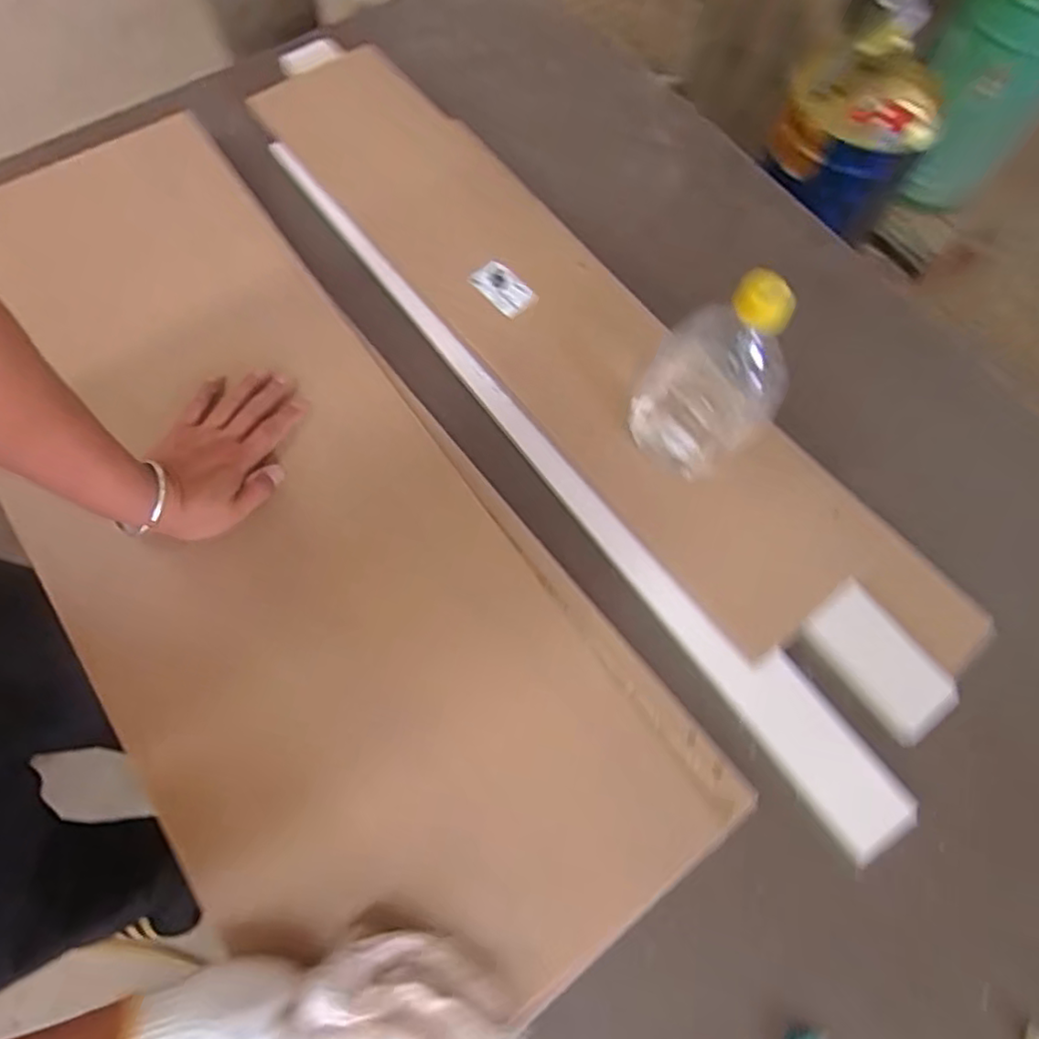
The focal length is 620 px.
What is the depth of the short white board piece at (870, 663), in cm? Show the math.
Edge pixels: (821, 607), (938, 724)
True span ≈ 14.1 cm
Span in the image = √((938 − 821)² + (724 − 607)²) = 165 px
Distance = focal length × true span ÷ span in the image = 620 × 14.1 ÷ 165 = 53.0 cm
